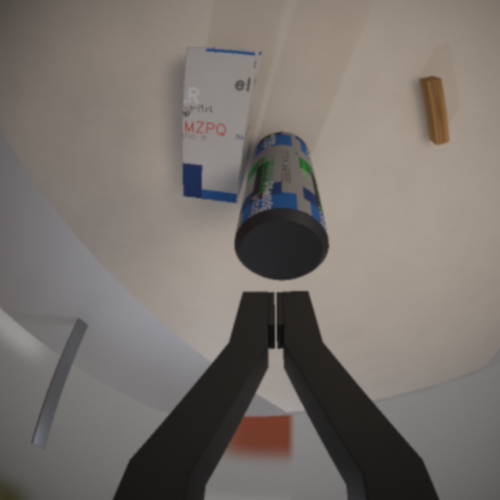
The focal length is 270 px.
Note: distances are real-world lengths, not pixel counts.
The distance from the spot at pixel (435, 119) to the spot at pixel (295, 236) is 0.184m.
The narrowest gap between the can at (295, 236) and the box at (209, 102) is 0.007m.
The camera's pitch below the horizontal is 47 deg.
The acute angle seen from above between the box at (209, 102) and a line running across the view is 84 deg.
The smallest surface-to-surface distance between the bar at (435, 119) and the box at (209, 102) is 0.141m.
